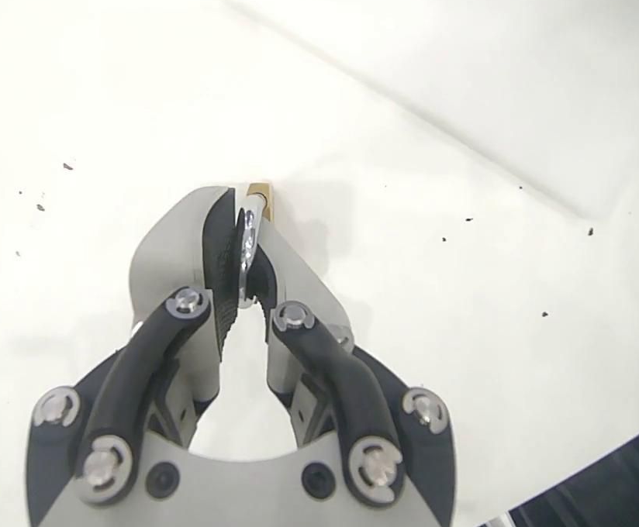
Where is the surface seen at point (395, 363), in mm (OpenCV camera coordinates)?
(35, 47, 190)

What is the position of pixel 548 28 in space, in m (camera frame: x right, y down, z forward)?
(0.100, -0.102, 0.164)

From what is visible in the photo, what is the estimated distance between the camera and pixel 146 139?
0.15 meters

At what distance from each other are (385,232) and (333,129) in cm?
5.1

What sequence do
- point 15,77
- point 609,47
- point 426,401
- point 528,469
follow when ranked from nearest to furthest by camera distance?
point 426,401 → point 15,77 → point 609,47 → point 528,469

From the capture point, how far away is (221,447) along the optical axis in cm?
19.0

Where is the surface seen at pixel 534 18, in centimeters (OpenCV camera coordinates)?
(9.4, -10.6, 16.2)

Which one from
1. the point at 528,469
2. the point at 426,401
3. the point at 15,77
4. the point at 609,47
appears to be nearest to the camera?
the point at 426,401

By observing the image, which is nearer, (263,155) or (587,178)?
(263,155)

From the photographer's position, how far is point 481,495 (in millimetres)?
212

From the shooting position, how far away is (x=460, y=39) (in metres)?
0.16

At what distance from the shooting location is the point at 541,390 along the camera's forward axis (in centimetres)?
20.2

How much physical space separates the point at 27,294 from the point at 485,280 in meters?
0.22

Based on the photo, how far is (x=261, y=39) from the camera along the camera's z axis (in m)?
0.15

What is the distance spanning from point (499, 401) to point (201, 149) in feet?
0.61

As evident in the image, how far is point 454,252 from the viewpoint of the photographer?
0.18 m

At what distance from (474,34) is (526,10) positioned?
0.084ft

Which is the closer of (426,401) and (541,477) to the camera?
(426,401)

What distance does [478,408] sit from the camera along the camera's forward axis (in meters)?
0.20

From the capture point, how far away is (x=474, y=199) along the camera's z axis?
177 millimetres

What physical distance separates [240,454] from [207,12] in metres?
0.21

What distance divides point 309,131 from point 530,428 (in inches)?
7.10
